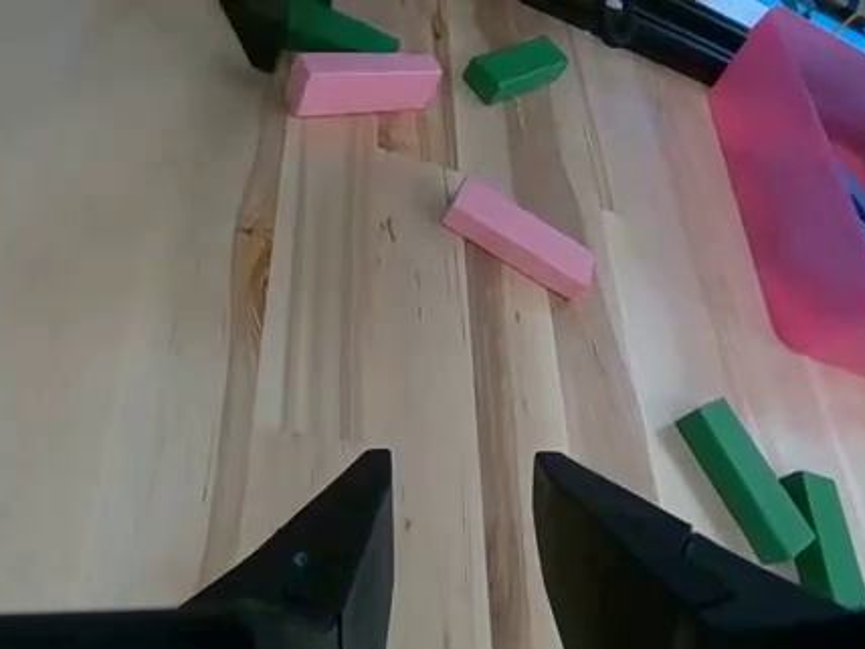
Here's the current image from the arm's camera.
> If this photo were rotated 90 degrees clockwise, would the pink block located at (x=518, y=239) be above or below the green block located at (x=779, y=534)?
Above.
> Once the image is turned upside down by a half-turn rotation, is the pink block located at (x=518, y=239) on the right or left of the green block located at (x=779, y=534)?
Right.
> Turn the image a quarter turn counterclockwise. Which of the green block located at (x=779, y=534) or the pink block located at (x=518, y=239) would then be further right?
The green block.
